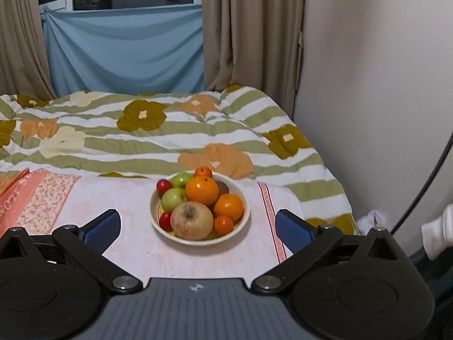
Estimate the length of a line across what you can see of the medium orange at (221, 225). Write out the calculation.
Real span ≈ 3.7 cm
Opposite edges: (213, 228), (233, 222)
Apparent span = √((233 - 213)² + (228 - 222)²) = 21 px
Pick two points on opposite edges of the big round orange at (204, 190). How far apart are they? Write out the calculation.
Real span ≈ 6.3 cm
Opposite edges: (186, 185), (218, 194)
Apparent span = √((218 - 186)² + (194 - 185)²) = 33 px
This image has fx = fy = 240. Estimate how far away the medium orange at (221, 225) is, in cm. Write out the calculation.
Distance = focal length · real span / apparent span = 240 · 3.7 / 21 = 42.3 cm
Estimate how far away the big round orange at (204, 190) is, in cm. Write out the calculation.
Distance = focal length · real span / apparent span = 240 · 6.3 / 33 = 45.8 cm
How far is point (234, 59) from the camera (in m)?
1.286
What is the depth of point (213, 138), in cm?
102.8
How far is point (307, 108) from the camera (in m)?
1.381
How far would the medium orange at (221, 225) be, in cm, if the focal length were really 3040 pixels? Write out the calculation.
Distance = focal length · real span / apparent span = 3040 · 3.7 / 21 = 535.6 cm
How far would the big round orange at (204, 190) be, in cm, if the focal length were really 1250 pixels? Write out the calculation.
Distance = focal length · real span / apparent span = 1250 · 6.3 / 33 = 238.6 cm
